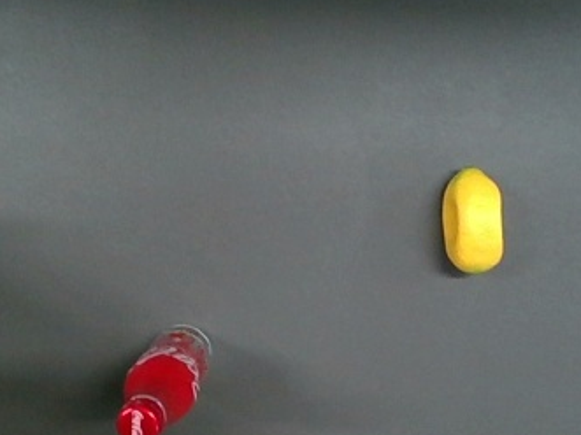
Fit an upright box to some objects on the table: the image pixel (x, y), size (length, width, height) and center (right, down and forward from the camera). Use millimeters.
1. yellow sponge: [471, 200]; [83, 41, 52]; [148, 4, 566] mm

